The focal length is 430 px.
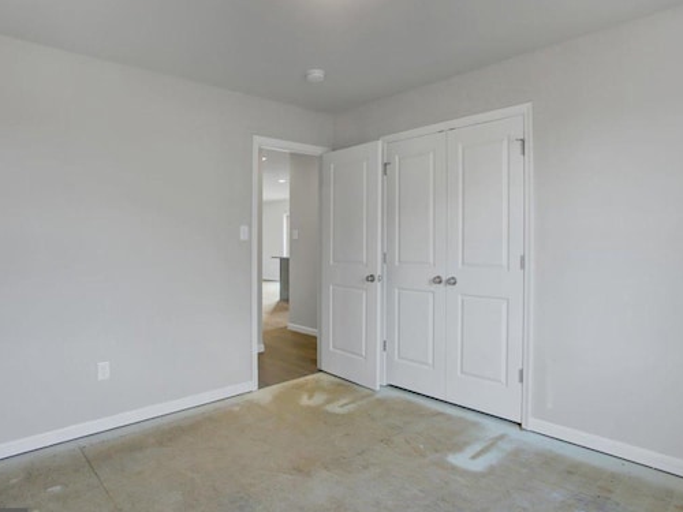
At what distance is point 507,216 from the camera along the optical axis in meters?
2.77

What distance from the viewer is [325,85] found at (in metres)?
3.28

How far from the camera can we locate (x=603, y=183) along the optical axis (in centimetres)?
235

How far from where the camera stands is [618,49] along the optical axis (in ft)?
7.44

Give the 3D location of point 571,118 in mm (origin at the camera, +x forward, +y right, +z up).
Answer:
(2466, 1389, 831)

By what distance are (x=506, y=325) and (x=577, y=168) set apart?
1.10 meters

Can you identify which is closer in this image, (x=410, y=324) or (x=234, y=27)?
(x=234, y=27)

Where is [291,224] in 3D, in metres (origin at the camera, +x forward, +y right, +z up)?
(5.71, -0.64, 0.42)

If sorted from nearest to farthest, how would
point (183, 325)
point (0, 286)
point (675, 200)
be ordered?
point (675, 200) → point (0, 286) → point (183, 325)

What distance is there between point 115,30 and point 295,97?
4.65ft

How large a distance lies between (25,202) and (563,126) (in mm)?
3240

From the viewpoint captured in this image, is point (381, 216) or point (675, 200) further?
point (381, 216)

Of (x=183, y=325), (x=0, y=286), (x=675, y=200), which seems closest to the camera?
(x=675, y=200)

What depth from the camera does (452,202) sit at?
10.1ft

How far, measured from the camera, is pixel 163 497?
2.14m

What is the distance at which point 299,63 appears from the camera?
9.38 feet

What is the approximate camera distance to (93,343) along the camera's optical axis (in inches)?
113

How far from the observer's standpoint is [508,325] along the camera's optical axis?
2795mm

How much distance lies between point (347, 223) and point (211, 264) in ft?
3.88

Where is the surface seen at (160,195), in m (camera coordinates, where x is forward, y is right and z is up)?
(3.12, -1.27, 0.43)

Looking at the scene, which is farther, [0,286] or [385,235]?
[385,235]

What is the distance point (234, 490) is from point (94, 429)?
1.26 meters

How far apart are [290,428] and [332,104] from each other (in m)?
2.64
